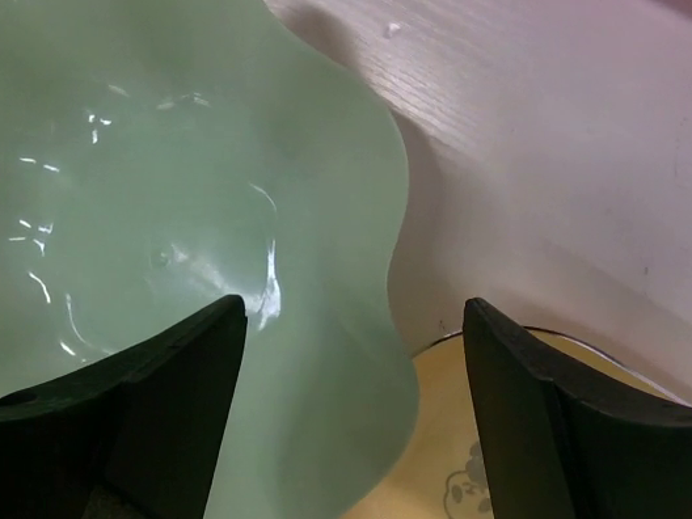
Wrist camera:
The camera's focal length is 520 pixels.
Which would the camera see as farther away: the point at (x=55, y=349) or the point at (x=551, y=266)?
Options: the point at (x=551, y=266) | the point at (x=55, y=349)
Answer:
the point at (x=55, y=349)
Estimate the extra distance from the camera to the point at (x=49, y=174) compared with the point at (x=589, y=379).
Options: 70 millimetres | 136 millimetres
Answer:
136 millimetres
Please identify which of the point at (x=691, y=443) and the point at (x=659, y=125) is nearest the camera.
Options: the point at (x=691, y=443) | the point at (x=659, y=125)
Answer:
the point at (x=691, y=443)
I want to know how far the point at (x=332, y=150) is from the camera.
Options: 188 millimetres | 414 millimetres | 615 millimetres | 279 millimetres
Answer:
188 millimetres
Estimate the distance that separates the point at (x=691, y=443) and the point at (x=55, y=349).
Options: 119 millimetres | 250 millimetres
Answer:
250 millimetres
